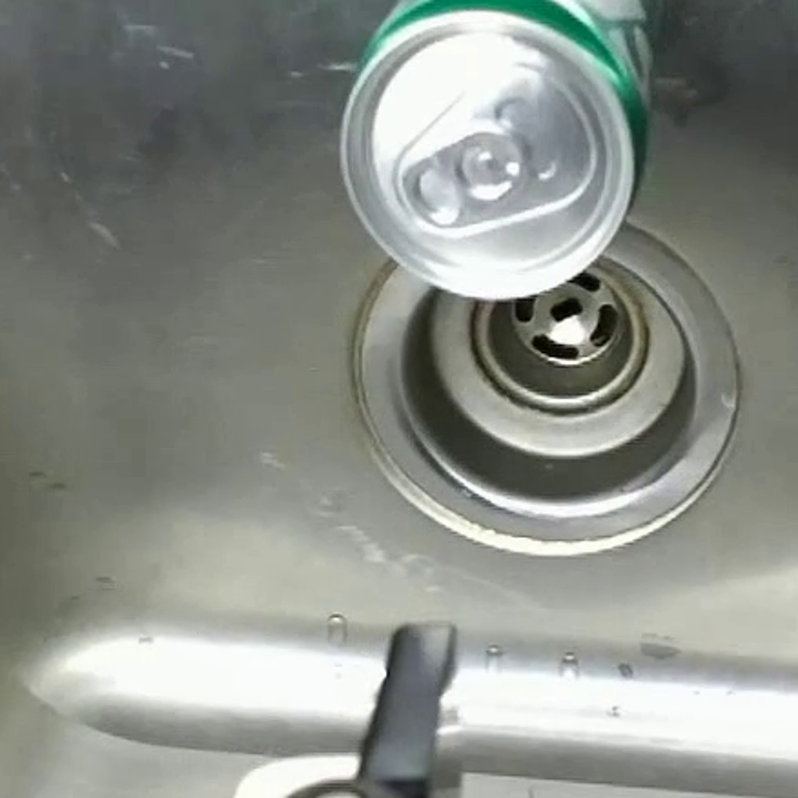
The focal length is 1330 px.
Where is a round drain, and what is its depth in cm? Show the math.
Position in the image: (549, 401)
Edge pixels: (370, 429), (736, 368)
Apparent span = sqrt((736 - 370)^2 + (429 - 368)^2) = 371 px
True span ≈ 11.4 cm
Depth = focal length * true span / apparent span = 1330 * 11.4 / 371 = 40.9 cm
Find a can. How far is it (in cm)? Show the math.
Position in the image: (492, 113)
Edge pixels: (354, 84), (645, 94)
Apparent span = sqrt((645 - 354)^2 + (94 - 84)^2) = 291 px
True span ≈ 5.2 cm
Depth = focal length * true span / apparent span = 1330 * 5.2 / 291 = 23.8 cm
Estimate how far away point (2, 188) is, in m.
0.364
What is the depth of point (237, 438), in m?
0.413
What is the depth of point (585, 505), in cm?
42.3
